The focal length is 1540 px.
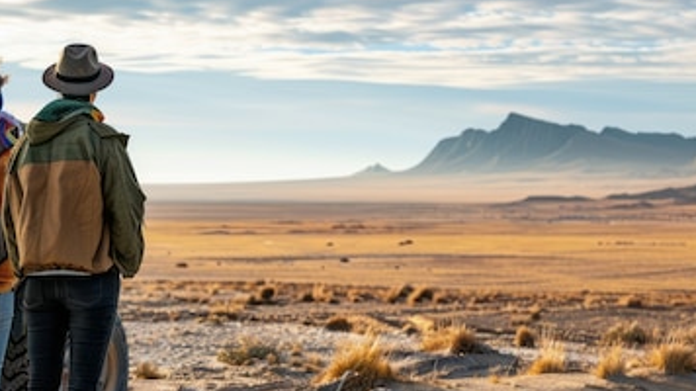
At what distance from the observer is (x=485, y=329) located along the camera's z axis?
947 inches

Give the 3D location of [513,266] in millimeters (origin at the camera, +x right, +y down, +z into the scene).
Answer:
(5559, 2406, 52036)

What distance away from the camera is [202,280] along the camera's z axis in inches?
1642

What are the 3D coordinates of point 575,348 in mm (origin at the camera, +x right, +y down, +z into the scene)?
(2985, 2014, 20275)

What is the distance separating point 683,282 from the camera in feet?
142

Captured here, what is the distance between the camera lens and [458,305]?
99.7ft

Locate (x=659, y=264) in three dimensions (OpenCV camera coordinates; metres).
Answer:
(10.96, 2.44, 54.50)

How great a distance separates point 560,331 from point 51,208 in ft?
58.5

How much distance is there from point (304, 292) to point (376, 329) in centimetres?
1108

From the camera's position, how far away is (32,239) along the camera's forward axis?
20.7 ft

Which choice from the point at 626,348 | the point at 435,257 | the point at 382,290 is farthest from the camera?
the point at 435,257

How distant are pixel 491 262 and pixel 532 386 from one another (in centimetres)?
4106

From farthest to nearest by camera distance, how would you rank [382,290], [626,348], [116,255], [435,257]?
[435,257] > [382,290] > [626,348] > [116,255]

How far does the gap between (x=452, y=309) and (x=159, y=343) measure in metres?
10.1

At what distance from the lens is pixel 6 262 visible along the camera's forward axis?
264 inches

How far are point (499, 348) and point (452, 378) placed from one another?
438 cm

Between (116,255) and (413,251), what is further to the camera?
(413,251)

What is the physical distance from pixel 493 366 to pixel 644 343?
5.40 metres

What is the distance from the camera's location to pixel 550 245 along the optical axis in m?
75.7

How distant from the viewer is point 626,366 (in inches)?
626

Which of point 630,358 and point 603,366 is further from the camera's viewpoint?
point 630,358

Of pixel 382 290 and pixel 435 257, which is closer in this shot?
pixel 382 290

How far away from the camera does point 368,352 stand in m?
14.3
